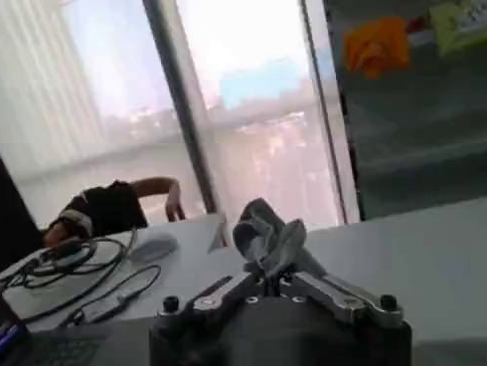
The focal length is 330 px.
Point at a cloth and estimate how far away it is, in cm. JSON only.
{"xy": [378, 47], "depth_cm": 96.3}
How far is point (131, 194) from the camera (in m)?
1.677
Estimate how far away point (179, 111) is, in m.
1.728
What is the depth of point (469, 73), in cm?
130.9
